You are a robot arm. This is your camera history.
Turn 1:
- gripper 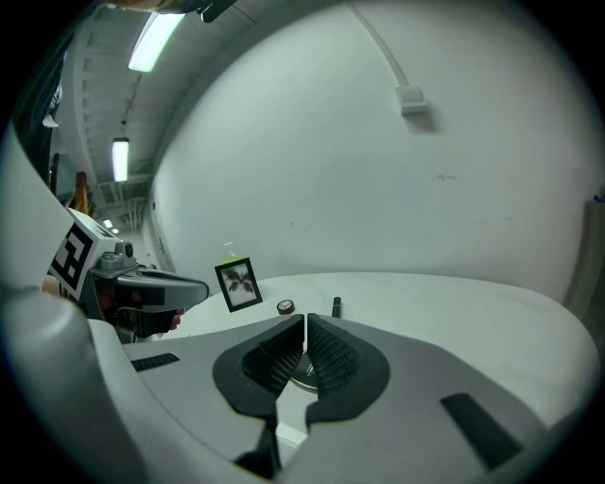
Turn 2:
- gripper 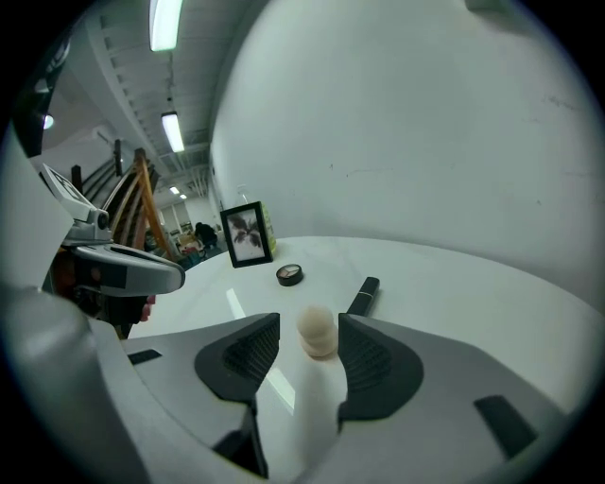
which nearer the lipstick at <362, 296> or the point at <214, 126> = the lipstick at <362, 296>
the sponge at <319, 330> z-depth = 4.5 inches
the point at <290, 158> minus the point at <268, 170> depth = -7.1 inches
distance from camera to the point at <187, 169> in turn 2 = 116.7 inches
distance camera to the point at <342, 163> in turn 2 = 15.1 inches
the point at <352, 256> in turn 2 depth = 12.2 inches
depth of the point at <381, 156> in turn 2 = 11.5 inches
